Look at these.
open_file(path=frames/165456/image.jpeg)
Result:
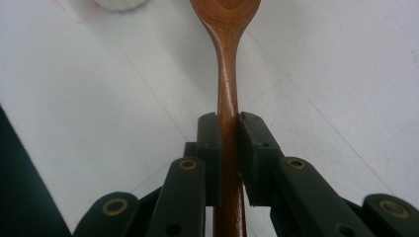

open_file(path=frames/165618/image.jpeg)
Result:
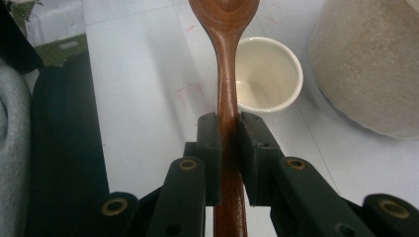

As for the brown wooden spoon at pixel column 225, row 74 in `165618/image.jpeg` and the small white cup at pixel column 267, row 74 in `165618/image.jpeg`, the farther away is the small white cup.
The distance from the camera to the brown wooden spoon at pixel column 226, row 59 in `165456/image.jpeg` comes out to 0.108 m.
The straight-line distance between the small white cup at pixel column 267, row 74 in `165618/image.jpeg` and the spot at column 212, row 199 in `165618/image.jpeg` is 0.149 m.
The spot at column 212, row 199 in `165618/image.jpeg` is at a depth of 0.076 m.
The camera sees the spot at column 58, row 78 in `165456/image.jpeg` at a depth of 0.180 m.
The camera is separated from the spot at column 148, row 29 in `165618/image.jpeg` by 0.250 m.
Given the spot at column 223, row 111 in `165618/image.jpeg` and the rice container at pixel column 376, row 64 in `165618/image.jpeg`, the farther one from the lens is the rice container at pixel column 376, row 64 in `165618/image.jpeg`.
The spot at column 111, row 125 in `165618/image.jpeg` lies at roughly 0.214 m from the camera.
